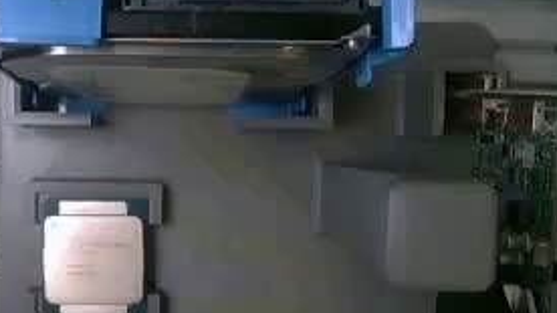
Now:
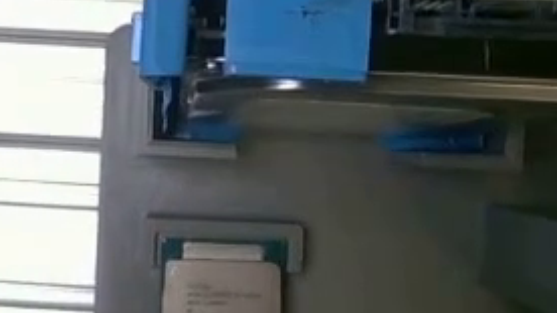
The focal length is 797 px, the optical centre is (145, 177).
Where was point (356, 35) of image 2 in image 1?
[91, 11]
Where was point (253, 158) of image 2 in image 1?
[117, 127]
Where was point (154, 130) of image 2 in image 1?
[22, 103]
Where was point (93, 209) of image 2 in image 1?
out of view
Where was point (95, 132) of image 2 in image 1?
out of view
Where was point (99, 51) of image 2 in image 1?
out of view
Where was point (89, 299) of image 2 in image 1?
out of view
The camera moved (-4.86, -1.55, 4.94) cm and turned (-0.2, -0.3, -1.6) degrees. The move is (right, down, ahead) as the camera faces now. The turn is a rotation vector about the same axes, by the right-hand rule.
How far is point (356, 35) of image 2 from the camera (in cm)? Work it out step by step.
In image 1: (91, 11)
Lens distortion: small
Without the rotation = (91, 11) rotated by (0.2, 0.3, 1.6) degrees = (100, 7)
Parallax in x = 100 - 356 = -256 px
Pixels from centre = 100 - 145 = -45 px
Depth = (focal length * move right - pixels from centre * move ahead) / parallax = (797 * (-4.86) - (-45) * 4.94) / (-256) = (-3873.42 - (-222.3)) / (-256) = -3651.12 / (-256) = 14.3 cm
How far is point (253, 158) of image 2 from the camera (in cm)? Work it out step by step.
In image 1: (117, 127)
Lens distortion: small
Without the rotation = (117, 127) rotated by (0.2, 0.3, 1.6) degrees = (123, 124)
Parallax in x = 123 - 253 = -130 px
Pixels from centre = 123 - 145 = -22 px
Depth = (focal length * move right - pixels from centre * move ahead) / parallax = (797 * (-4.86) - (-22) * 4.94) / (-130) = (-3873.42 - (-108.68)) / (-130) = -3764.74 / (-130) = 29.0 cm
